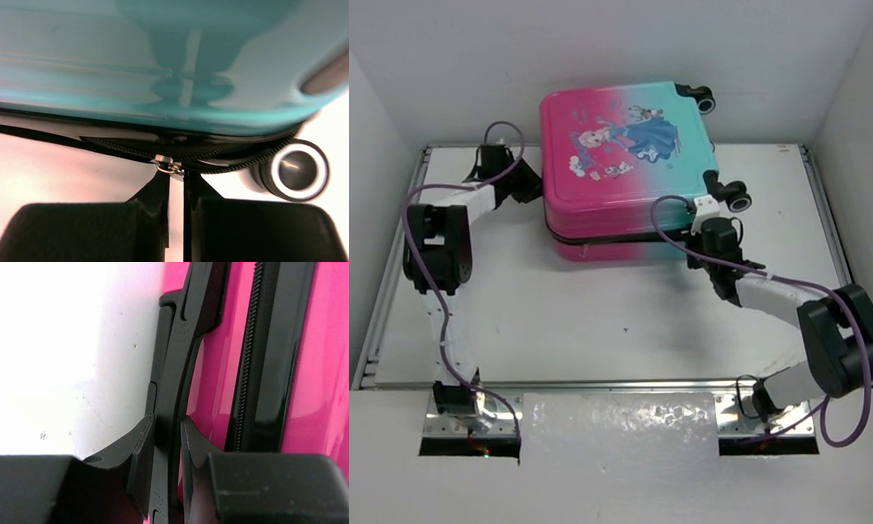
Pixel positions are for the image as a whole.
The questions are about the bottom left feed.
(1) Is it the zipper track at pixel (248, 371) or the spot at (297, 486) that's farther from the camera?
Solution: zipper track at pixel (248, 371)
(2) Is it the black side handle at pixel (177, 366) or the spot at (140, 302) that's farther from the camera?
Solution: spot at (140, 302)
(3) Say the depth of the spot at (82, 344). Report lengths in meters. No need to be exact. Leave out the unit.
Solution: 0.15
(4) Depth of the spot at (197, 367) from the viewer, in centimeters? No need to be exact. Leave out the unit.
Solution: 14
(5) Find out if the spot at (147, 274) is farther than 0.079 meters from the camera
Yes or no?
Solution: Yes
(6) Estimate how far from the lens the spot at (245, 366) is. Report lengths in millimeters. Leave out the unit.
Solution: 122
